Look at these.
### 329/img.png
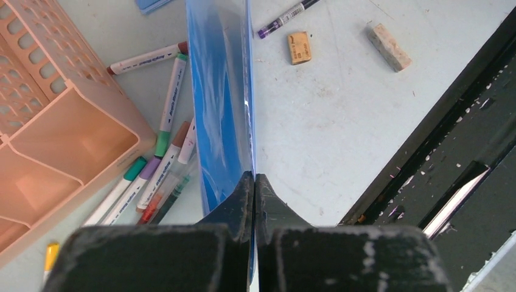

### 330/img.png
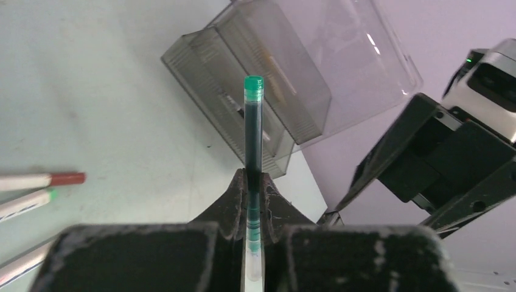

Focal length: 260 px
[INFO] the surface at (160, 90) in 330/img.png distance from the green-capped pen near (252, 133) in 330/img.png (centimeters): 32.5
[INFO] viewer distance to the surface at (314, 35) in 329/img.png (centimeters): 30.0
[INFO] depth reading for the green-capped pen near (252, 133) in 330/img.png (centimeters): 13.2
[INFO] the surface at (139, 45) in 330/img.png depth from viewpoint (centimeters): 41.0
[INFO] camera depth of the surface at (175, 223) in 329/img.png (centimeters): 33.0
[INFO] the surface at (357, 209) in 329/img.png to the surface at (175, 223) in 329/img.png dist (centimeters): 22.2
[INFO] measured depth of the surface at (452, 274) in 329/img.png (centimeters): 28.5
